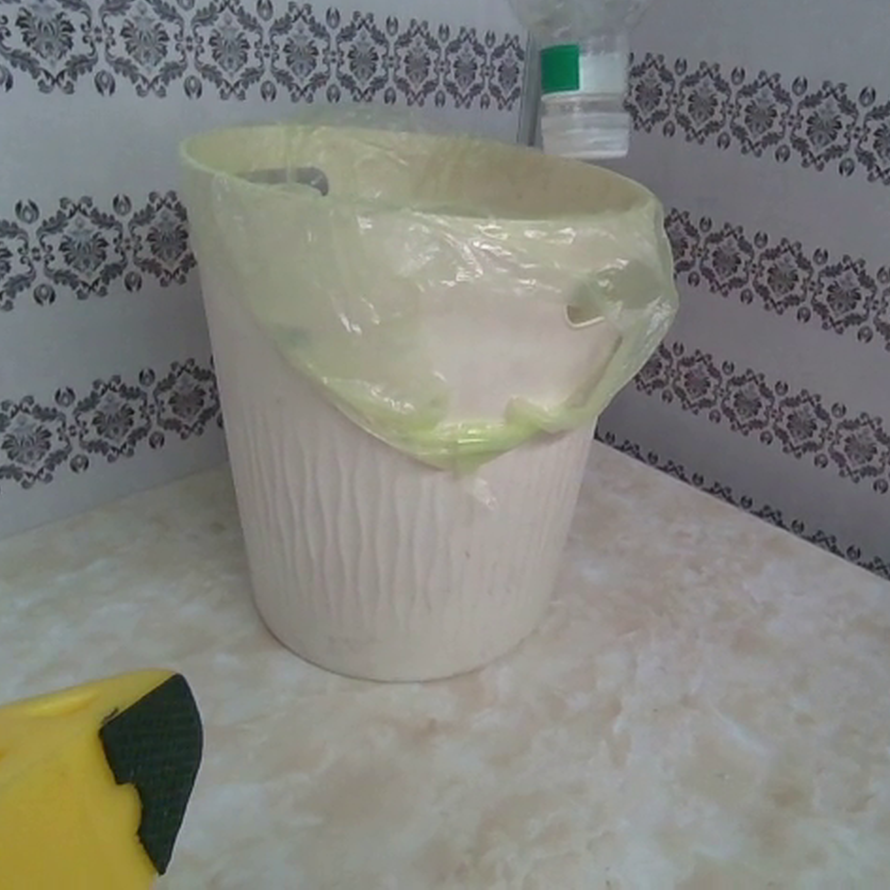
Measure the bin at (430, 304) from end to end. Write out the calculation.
Actual span: about 37.3 cm
Endpoints: (411, 132), (499, 655)
Span in pixels = sqrt((499 - 411)^2 + (655 - 132)^2) = 530 px
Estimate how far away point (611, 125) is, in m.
0.343
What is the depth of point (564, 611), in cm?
55.2
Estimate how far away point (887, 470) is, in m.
0.691
